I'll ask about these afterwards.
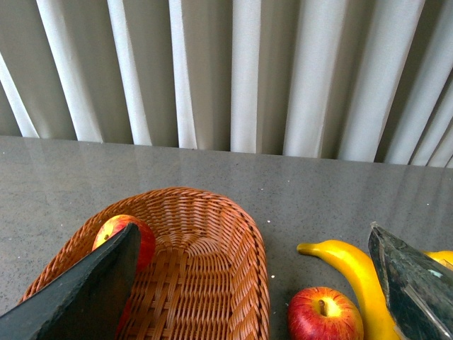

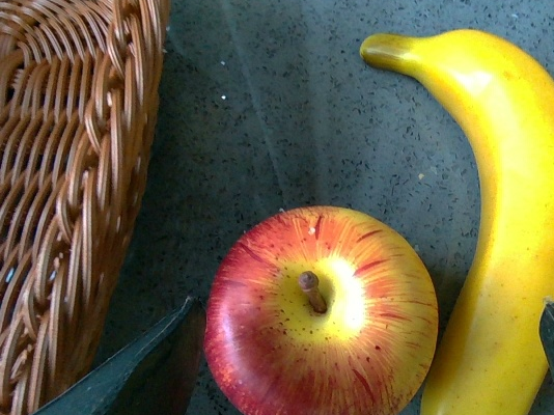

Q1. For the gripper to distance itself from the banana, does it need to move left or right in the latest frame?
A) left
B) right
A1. A)

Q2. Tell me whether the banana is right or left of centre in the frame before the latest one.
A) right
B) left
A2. A)

